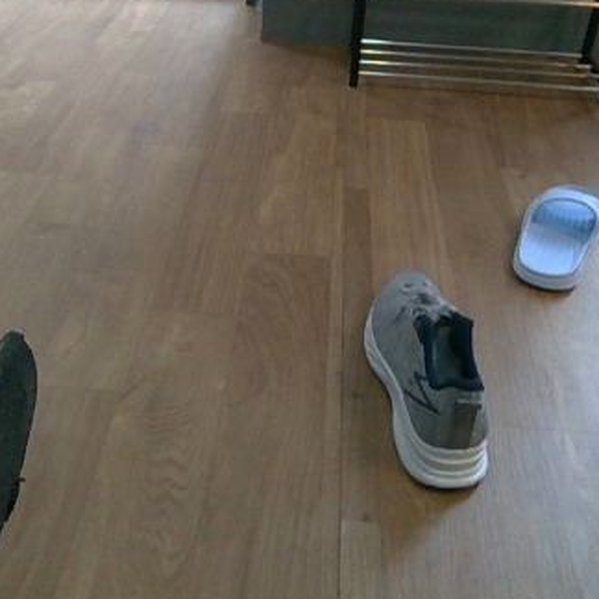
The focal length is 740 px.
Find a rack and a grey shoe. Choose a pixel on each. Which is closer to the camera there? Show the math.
Rack: pixel (376, 56), depth ~ 153.5 cm
Grey shoe: pixel (420, 355), depth ~ 67.9 cm
Comparison: 67.9 < 153.5
Answer: grey shoe
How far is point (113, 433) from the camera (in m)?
0.71
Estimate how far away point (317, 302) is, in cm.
87.4
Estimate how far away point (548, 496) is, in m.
0.66
